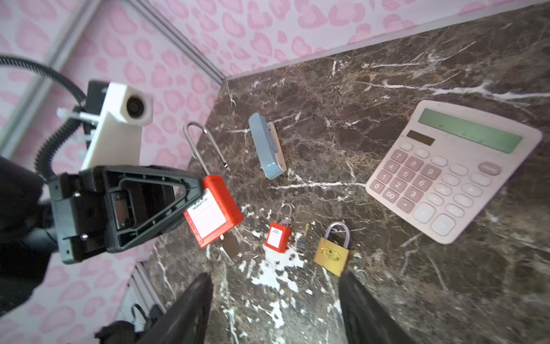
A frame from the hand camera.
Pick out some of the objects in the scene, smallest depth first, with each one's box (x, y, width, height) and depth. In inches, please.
1. pink calculator: [366, 100, 176, 144]; 9.6 in
2. brass padlock: [314, 221, 37, 56]; 11.7 in
3. metal key: [295, 223, 15, 32]; 13.7 in
4. blue stapler: [248, 112, 39, 67]; 16.5 in

